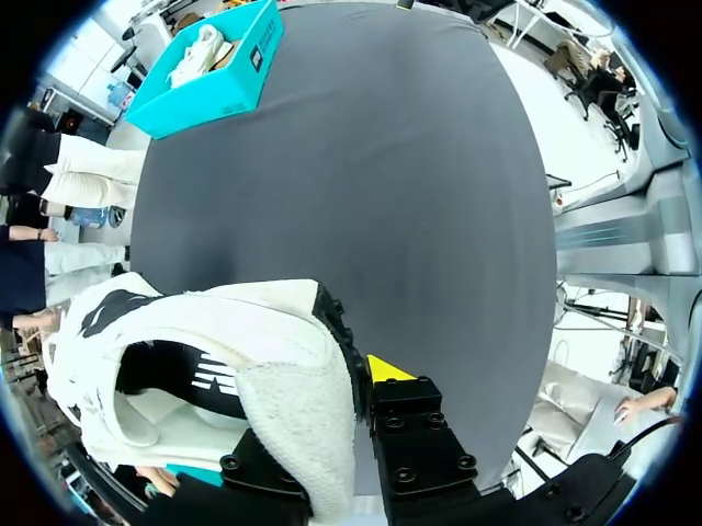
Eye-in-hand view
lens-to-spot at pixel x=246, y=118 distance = 36.3 centimeters
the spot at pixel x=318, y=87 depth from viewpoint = 36.4 centimeters
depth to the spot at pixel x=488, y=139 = 36.5 centimeters
